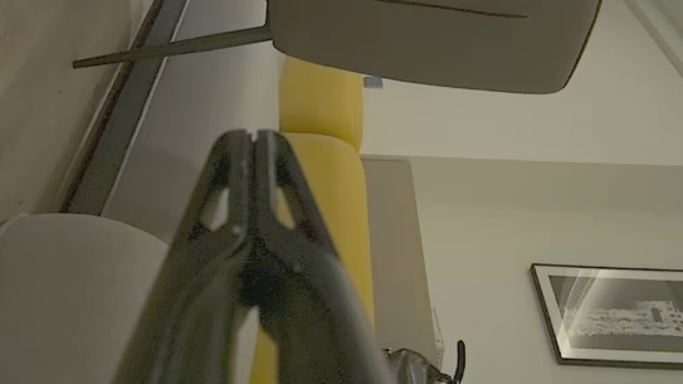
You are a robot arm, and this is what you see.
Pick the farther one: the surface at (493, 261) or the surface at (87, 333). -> surface at (493, 261)
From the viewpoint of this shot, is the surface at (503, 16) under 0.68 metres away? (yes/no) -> no
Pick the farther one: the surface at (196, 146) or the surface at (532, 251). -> surface at (532, 251)
